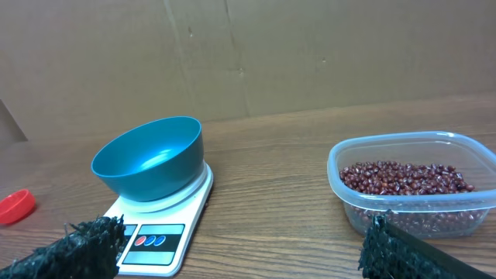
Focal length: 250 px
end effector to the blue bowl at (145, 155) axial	31.8 centimeters
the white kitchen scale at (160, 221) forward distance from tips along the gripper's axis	18.9 centimeters
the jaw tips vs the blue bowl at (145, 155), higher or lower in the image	Lower
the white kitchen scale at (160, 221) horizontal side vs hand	Left
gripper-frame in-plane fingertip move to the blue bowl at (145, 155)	Left 18.0 centimeters; down 14.0 centimeters
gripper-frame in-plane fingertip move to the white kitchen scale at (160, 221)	Left 11.7 centimeters; down 17.2 centimeters
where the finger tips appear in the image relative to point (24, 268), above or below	Above
